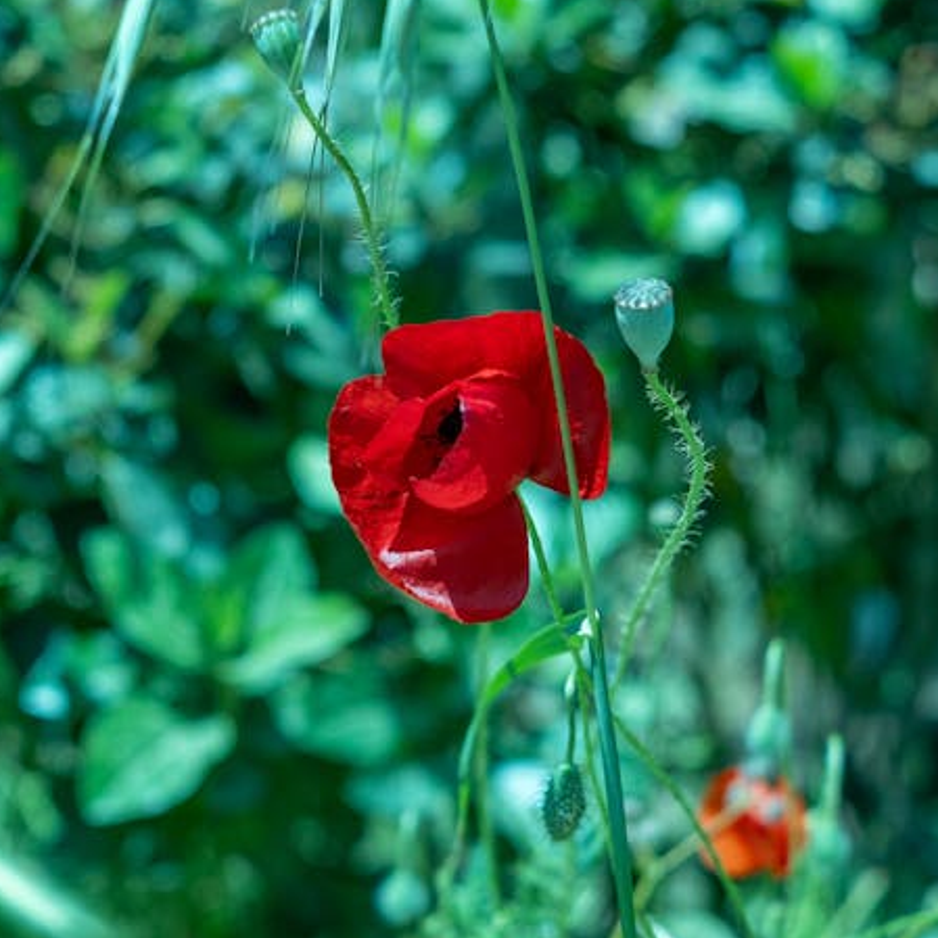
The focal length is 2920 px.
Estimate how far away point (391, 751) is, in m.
0.88
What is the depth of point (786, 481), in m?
1.11
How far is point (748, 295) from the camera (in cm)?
99.2
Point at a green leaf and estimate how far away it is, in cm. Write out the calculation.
Location: (147, 759)
Edge pixels: (80, 788), (232, 723)
Span in the image = √((232 - 80)² + (788 - 723)²) = 165 px
True span ≈ 4.8 cm
Depth = focal length · true span / span in the image = 2920 · 4.8 / 165 = 84.9 cm
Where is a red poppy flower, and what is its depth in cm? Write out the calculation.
Location: (462, 454)
Edge pixels: (404, 590), (525, 312)
Span in the image = √((525 - 404)² + (590 - 312)²) = 303 px
True span ≈ 5.9 cm
Depth = focal length · true span / span in the image = 2920 · 5.9 / 303 = 56.9 cm
